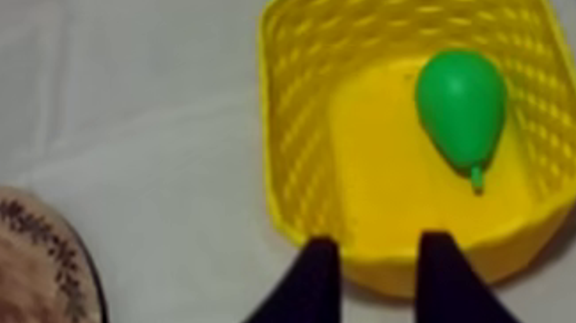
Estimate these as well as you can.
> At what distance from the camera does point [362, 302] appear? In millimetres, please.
427 mm
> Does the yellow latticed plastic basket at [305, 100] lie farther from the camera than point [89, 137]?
no
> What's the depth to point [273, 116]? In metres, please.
0.412 m
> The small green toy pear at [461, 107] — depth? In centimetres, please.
42.2 cm
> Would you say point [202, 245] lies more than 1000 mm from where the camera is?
no
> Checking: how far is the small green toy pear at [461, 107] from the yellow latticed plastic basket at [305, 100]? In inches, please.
4.2 in
